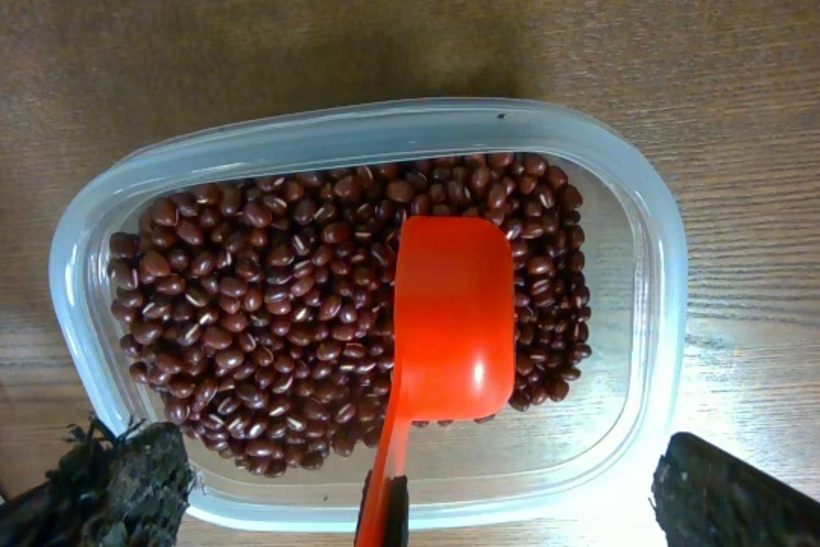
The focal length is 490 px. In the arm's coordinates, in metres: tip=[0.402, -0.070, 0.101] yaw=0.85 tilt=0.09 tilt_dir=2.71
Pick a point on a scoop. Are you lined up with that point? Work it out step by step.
Scoop: pixel (454, 268)
Going straight down, the gripper lands at: (432, 370)
Error right in the image: about 0.005 m
Error up in the image: about 0.024 m
Image right, in the arm's axes = (cos(yaw), sin(yaw)) = (cos(0.85), sin(0.85)) = (0.660, 0.751)
Image up, in the arm's axes = (-sin(yaw), cos(yaw)) = (-0.751, 0.660)
Move = error right * image right + error up * image up = 0.005 * (0.660, 0.751) + 0.024 * (-0.751, 0.660) = (-0.015, 0.020) m
New position = tip + move = (0.402, -0.070) + (-0.015, 0.020) = (0.387, -0.050) m
Distance to move = sqrt((-0.015)^2 + 0.020^2) = 0.025 m
Lined up (within 0.02 m)? 0.025 >= 0.02, so no
